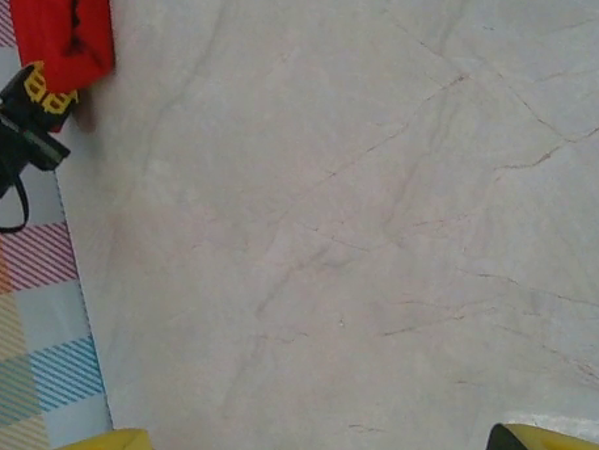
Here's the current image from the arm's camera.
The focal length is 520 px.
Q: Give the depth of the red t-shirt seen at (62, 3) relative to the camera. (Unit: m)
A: 0.489 m
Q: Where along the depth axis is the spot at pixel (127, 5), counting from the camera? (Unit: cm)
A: 47.5 cm
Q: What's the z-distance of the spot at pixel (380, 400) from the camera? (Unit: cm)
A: 30.3 cm
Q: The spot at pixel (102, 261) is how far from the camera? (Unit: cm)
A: 63.2 cm
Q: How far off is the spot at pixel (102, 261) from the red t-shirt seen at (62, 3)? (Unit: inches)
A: 11.3 in
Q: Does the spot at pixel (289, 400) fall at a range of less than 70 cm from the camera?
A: yes
